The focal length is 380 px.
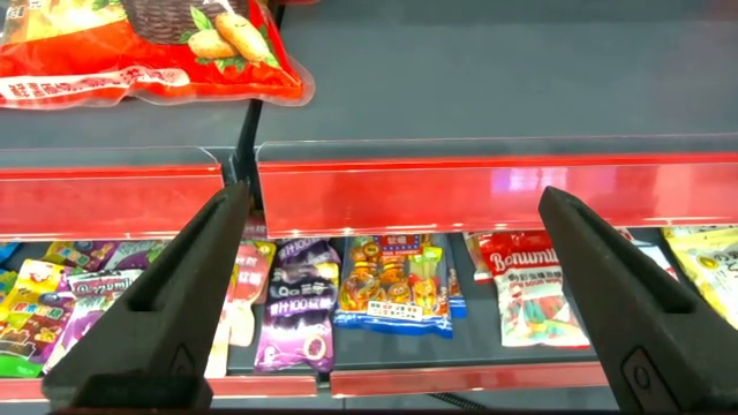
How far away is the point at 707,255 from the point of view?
54.3 cm

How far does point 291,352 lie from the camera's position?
0.475 meters

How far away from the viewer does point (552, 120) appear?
186 millimetres

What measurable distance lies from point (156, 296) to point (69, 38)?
18.5 cm

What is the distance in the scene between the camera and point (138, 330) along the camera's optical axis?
0.237 ft

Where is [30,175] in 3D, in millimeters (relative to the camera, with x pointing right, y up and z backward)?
(-146, 16, -163)

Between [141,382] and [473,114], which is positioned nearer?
[141,382]

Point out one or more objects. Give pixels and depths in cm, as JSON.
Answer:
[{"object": "red snack bag", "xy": [138, 46], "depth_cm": 19.4}, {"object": "purple packet", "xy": [302, 307], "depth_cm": 50.4}]

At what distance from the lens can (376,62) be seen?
22.3 cm

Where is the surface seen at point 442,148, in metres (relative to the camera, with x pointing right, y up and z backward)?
(0.034, 0.029, -0.175)

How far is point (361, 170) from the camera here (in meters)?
0.171

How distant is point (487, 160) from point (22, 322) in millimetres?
618

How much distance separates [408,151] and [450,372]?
383mm

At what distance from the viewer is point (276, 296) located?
1.700 ft

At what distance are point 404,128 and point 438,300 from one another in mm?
353

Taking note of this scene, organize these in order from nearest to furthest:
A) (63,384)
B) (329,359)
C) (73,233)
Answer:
(63,384) < (73,233) < (329,359)

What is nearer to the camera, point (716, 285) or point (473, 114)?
point (473, 114)

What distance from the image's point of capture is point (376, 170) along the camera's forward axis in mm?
171
